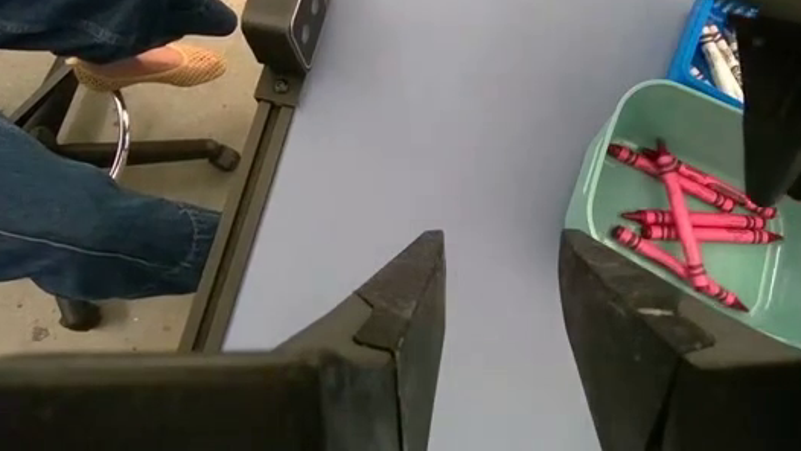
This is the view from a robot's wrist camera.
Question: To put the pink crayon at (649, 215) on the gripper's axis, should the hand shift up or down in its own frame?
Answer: down

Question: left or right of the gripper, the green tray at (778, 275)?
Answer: right

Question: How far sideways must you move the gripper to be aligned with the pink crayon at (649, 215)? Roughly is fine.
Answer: 10 centimeters to the right

